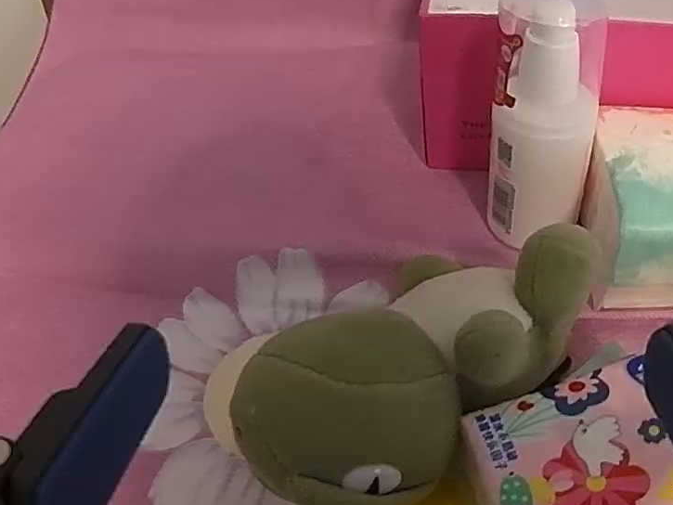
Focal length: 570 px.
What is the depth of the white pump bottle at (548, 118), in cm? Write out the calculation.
True span: about 4.3 cm
Edges: (492, 115), (596, 122)
Span in the image = sqrt((596 - 492)^2 + (122 - 115)^2) = 104 px
Depth = focal length * true span / span in the image = 570 * 4.3 / 104 = 23.6 cm
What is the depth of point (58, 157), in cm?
33.4
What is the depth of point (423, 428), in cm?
14.3
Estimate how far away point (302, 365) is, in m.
0.142
